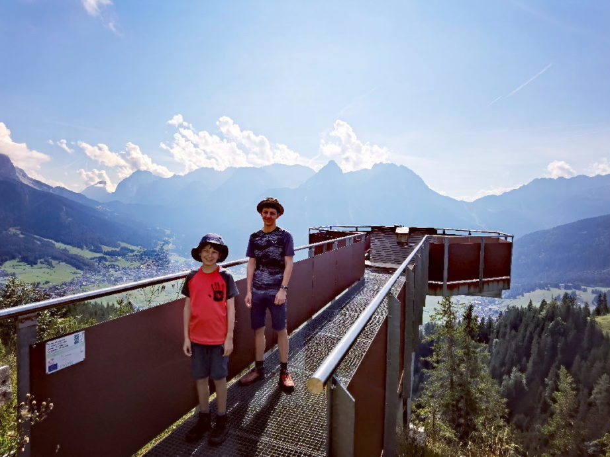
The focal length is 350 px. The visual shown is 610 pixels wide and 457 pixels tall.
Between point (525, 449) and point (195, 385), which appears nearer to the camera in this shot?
point (195, 385)

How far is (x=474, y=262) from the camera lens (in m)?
12.6

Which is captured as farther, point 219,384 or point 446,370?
point 446,370

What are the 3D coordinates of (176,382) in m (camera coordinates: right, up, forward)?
(-1.26, -1.53, 3.45)

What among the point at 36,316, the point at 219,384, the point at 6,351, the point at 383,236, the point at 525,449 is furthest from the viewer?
the point at 525,449

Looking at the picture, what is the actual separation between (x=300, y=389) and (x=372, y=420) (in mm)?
1932

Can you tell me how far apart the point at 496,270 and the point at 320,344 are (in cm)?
1036

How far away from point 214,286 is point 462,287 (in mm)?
11374

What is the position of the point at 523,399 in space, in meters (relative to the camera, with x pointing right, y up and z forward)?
(49.61, -38.98, 79.21)

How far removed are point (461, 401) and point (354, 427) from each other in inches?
1500

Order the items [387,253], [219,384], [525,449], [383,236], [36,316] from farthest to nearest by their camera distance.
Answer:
[525,449]
[383,236]
[387,253]
[219,384]
[36,316]

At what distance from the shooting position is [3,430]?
5700 mm

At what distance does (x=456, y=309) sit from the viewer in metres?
34.3

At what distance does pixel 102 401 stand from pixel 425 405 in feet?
136

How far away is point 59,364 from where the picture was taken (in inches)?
94.4

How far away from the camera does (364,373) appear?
2.01 m

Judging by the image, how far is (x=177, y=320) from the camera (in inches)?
134

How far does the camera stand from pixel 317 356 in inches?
193

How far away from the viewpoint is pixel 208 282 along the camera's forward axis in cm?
323

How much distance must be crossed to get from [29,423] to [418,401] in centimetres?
3545

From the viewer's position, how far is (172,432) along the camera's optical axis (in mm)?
3384

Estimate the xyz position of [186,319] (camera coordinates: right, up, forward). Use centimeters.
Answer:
(-108, -84, 320)
